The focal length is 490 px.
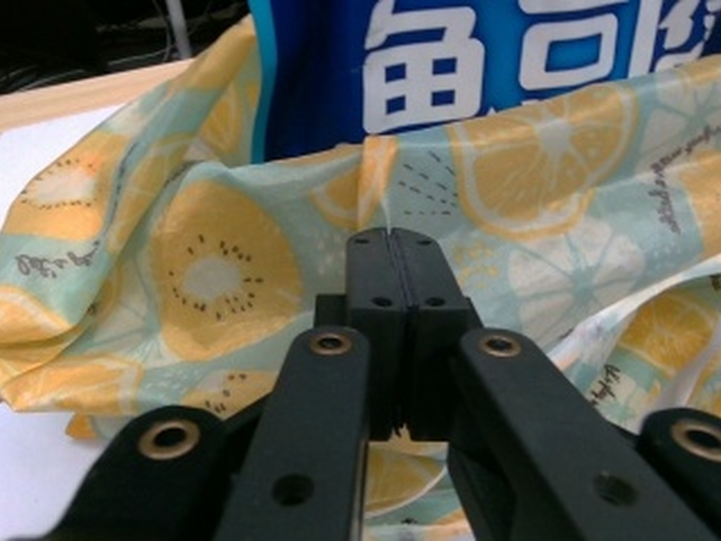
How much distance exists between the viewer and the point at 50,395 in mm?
126

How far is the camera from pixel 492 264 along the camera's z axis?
0.13 m

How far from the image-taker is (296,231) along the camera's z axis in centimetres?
12.7

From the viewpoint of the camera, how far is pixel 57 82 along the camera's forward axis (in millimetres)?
1583

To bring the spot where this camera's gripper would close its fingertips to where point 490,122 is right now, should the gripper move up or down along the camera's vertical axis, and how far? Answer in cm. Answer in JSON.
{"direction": "up", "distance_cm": 4.7}

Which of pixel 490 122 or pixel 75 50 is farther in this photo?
pixel 75 50

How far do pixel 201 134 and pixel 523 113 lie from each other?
8.7cm

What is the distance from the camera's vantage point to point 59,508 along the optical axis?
0.18 m

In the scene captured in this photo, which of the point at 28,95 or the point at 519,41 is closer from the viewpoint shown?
the point at 519,41

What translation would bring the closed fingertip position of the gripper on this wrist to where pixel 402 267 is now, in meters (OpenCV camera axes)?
(0.000, -0.008, -0.016)

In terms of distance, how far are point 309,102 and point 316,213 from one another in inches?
1.06

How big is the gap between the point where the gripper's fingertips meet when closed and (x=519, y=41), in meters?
0.07

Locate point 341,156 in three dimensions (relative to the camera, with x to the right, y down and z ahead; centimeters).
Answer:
(-0.5, -2.6, 11.4)

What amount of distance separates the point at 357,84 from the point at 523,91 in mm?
46

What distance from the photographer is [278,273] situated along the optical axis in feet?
0.44

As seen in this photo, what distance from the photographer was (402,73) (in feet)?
0.39

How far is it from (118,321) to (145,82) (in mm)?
359

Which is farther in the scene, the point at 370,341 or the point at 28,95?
the point at 28,95

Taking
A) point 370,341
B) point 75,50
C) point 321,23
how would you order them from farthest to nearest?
1. point 75,50
2. point 321,23
3. point 370,341

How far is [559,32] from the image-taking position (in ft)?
0.40

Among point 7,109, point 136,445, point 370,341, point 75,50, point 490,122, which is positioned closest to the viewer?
point 136,445

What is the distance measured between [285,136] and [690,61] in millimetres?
120

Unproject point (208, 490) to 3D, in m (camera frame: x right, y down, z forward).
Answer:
(-0.017, 0.024, 0.054)

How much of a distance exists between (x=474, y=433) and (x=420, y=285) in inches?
1.06

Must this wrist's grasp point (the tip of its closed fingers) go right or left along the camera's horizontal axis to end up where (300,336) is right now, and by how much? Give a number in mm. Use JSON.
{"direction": "left", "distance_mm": 18}

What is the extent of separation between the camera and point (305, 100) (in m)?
0.12

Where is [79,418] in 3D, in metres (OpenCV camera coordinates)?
(-0.114, 0.060, 0.196)
